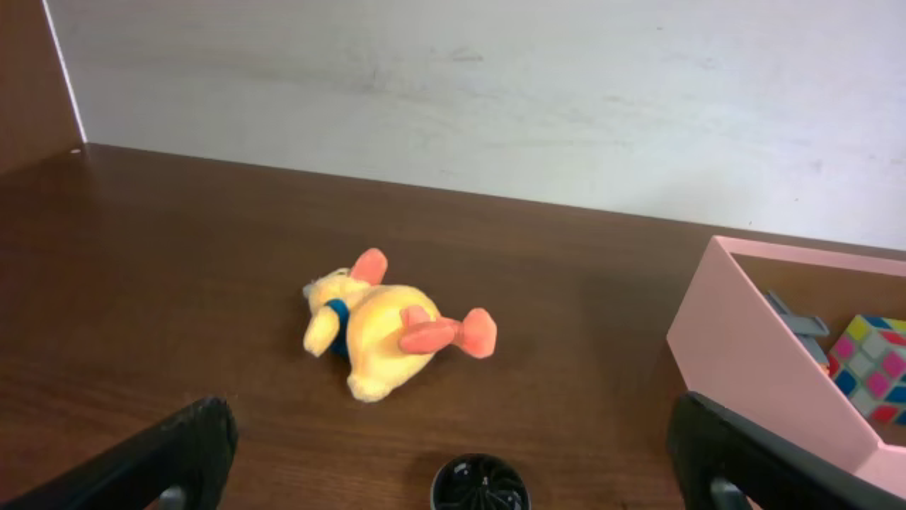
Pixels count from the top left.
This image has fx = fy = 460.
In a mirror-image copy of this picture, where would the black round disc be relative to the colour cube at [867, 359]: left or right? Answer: Right.
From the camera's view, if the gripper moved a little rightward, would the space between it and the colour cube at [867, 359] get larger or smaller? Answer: Smaller.
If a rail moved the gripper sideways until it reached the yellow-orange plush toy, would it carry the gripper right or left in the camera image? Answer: Left.
